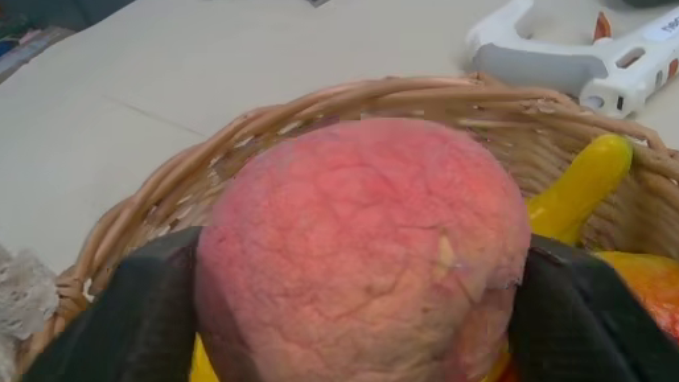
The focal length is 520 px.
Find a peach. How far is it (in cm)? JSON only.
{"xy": [363, 247], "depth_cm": 7.1}
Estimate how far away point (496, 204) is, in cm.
7.9
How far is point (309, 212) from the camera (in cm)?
7.5
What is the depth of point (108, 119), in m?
0.460
